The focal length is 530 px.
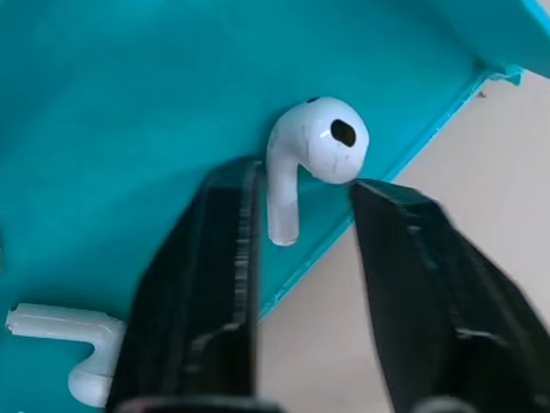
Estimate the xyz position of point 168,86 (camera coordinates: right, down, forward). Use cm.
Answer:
(-2.1, -2.4, 10.5)

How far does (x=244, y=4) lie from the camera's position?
10.1cm

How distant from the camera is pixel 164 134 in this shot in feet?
0.359

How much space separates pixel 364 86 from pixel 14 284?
3.49 inches

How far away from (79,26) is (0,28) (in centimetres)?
2.2

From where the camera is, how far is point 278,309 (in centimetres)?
12.6

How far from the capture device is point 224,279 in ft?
0.214

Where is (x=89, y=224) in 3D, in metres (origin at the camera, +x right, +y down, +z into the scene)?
(-0.040, 0.004, 0.116)

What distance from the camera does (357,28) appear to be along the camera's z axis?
106 millimetres

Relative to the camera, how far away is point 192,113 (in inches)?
4.26

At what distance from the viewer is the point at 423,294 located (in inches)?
2.84

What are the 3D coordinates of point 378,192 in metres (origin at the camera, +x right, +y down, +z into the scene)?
(0.018, -0.002, 0.091)

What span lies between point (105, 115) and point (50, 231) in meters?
0.029

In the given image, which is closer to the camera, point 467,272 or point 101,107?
point 467,272

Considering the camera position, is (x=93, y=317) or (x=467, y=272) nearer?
(x=467, y=272)

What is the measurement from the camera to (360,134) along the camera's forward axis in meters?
0.099

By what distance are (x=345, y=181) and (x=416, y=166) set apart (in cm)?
2.4

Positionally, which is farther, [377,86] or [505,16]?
[377,86]

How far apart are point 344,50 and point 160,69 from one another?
0.123 ft

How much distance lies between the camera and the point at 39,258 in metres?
0.118

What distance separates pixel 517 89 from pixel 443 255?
60 millimetres

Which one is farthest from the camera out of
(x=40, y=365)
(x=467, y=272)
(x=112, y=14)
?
(x=40, y=365)

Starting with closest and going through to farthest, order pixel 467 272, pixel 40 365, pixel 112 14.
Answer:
1. pixel 467 272
2. pixel 112 14
3. pixel 40 365
